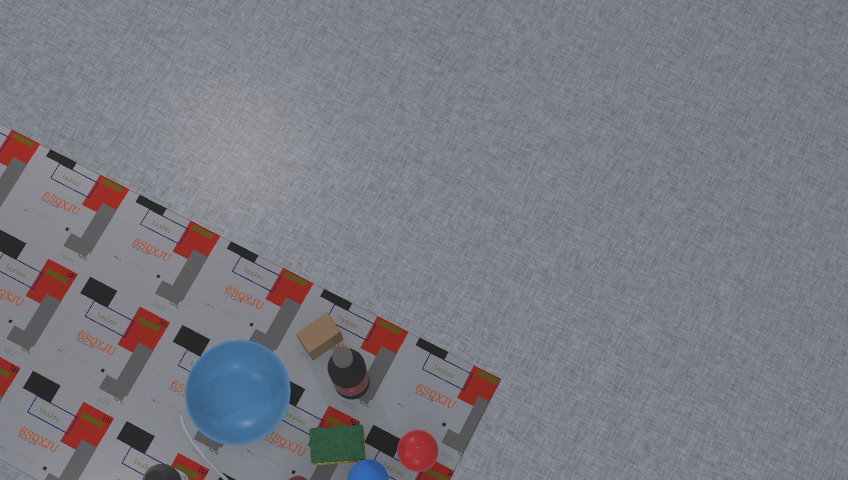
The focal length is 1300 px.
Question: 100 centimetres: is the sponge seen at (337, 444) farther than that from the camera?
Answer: yes

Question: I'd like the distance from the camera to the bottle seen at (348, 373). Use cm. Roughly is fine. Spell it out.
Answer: two hundred one centimetres

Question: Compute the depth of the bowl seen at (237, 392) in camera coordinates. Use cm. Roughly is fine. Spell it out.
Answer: two hundred eighteen centimetres

